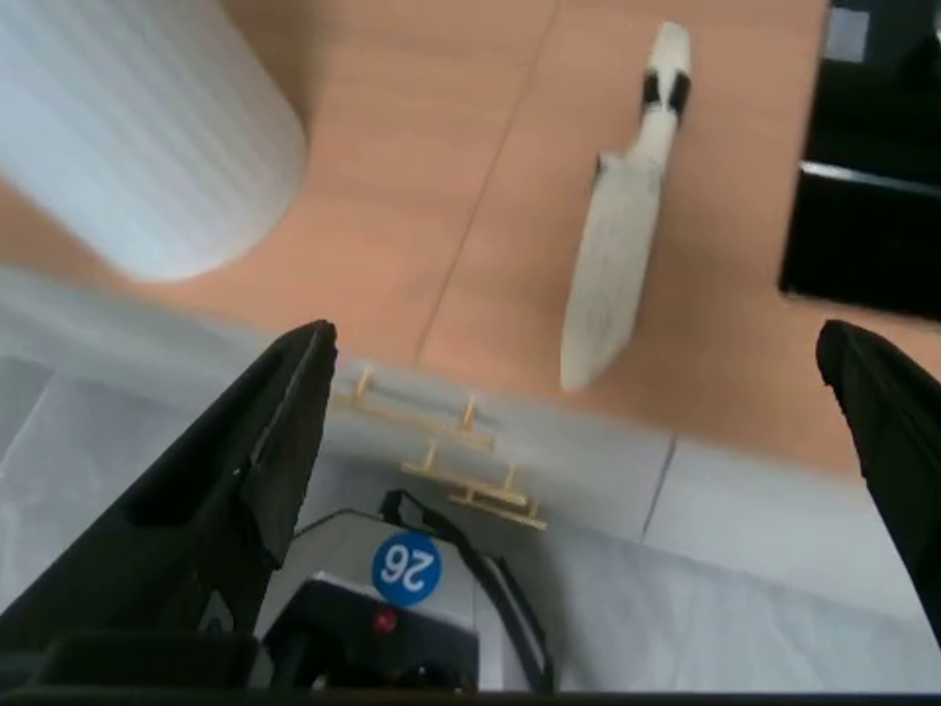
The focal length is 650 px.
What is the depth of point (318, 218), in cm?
41.0
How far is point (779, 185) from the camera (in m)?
0.387
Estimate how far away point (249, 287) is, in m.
0.397
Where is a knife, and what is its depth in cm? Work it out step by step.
Pixel: (626, 216)
Opposite edges: (591, 200), (657, 216)
Apparent span = sqrt((657 - 591)^2 + (216 - 200)^2) = 68 px
Physical span: about 4.1 cm
Distance from the camera = focal length * physical span / apparent span = 650 * 4.1 / 68 = 39.2 cm
